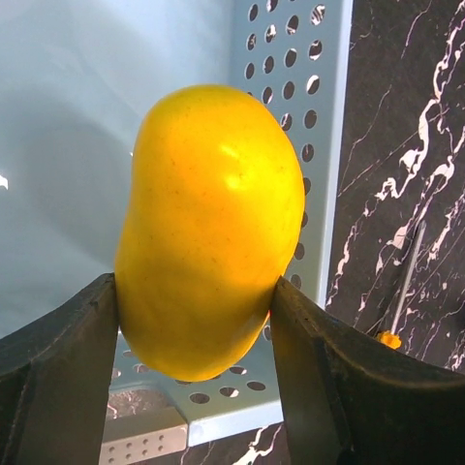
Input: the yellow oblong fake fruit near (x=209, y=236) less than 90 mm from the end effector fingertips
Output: Yes.
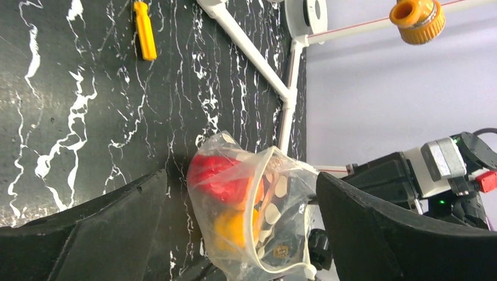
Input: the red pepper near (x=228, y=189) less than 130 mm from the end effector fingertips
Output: No.
